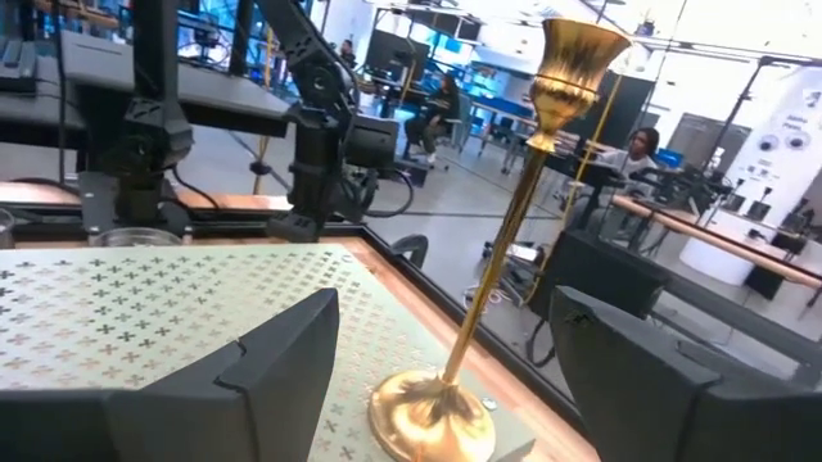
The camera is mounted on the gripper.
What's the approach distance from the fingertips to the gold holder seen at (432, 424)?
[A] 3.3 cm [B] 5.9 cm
[B]
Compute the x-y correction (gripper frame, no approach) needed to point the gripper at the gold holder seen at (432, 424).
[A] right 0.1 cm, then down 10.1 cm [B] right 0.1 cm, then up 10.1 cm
[A]
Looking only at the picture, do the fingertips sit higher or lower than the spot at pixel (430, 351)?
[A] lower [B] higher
[B]
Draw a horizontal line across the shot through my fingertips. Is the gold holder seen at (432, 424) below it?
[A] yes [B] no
[A]
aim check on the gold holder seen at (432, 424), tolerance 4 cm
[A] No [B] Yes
[A]
